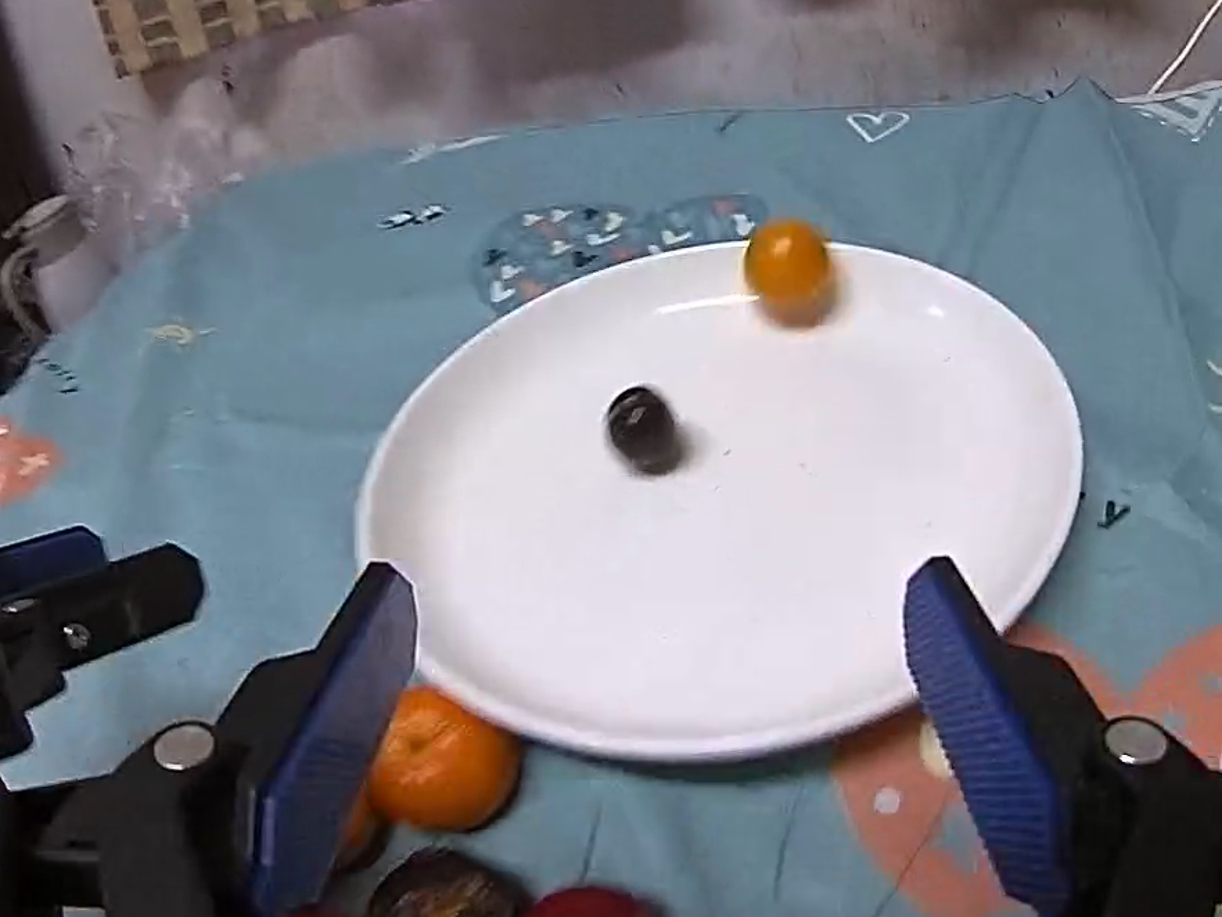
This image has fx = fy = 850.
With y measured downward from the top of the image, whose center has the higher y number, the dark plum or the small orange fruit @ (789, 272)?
The dark plum.
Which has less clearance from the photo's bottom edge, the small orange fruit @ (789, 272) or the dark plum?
The dark plum.
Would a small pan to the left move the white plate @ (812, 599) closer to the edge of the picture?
Yes.
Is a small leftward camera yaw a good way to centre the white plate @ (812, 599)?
No.
